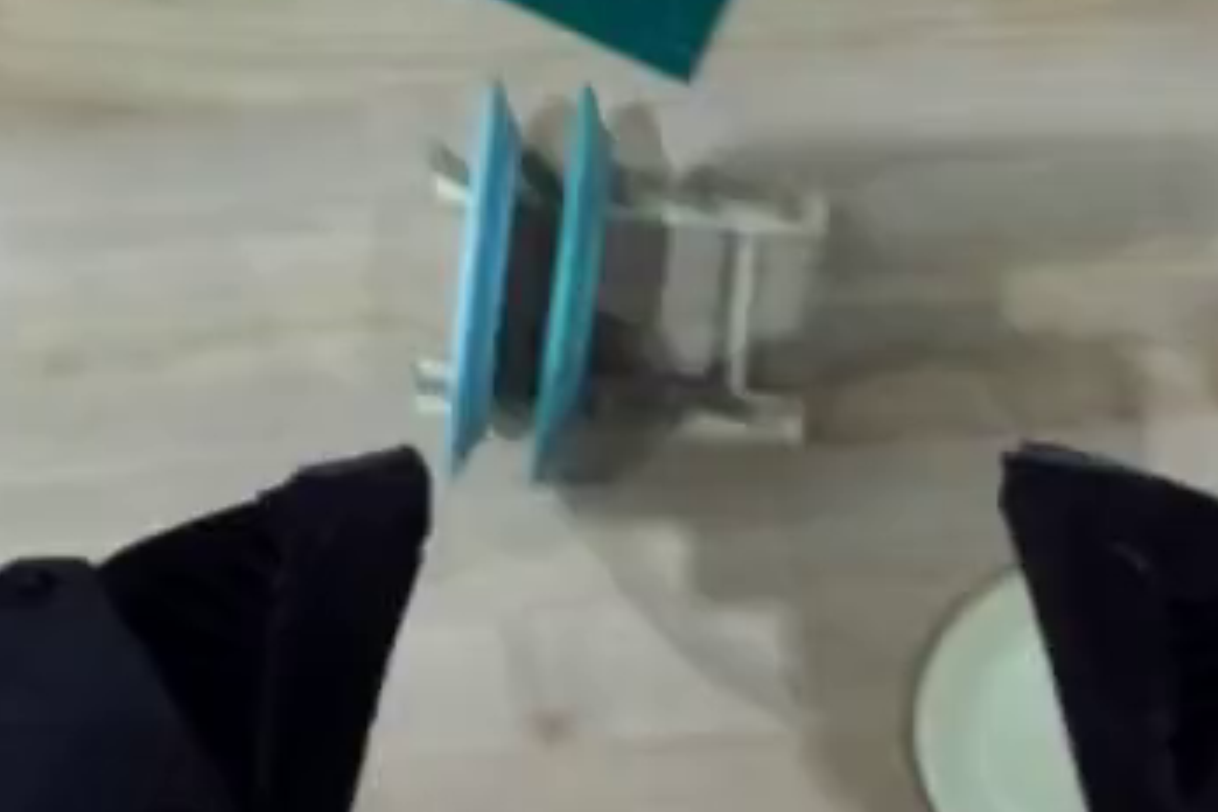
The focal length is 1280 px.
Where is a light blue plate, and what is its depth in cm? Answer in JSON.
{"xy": [491, 194], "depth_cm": 32.3}
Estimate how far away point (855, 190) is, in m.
0.425
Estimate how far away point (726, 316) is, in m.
0.423
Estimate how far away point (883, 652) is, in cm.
42.7
